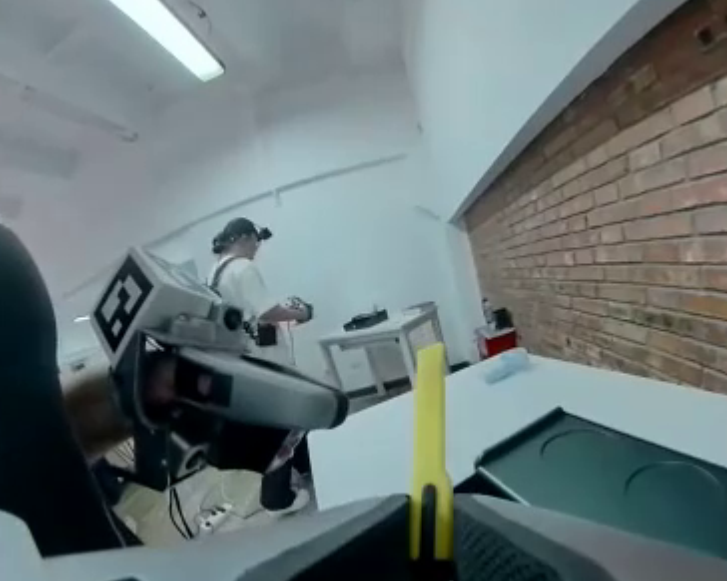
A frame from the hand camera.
[request] Locate any box and estimate the distance from the camera (m).
[reply] (636, 490), 0.140 m
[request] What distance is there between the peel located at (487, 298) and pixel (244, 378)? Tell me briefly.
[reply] I can't see the peel here.
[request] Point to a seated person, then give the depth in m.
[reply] I don't see the seated person anywhere in the frame.
[request] Is pixel (164, 250) more than 5 m from where the picture was taken? Reply YES or NO.
[reply] NO
[request] how far away is pixel (576, 442) from the camera in this shot
Tell me briefly.
[reply] The scene depth at pixel (576, 442) is 0.229 m.
